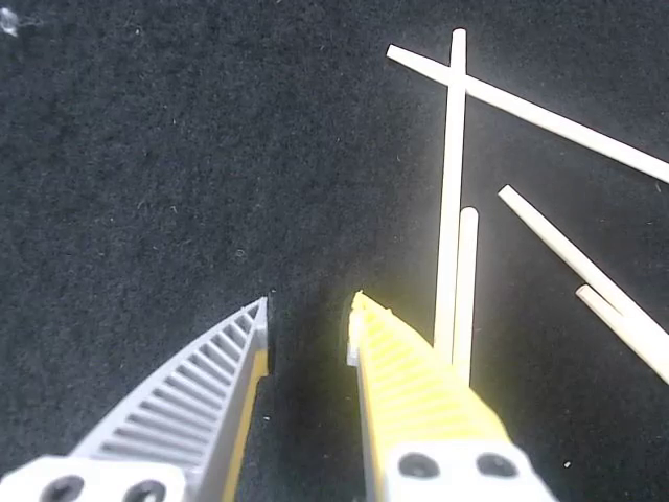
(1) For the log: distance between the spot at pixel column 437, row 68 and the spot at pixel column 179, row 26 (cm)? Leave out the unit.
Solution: 9.3
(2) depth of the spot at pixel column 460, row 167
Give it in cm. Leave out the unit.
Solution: 16.2
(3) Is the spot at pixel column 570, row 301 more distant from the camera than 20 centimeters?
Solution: no
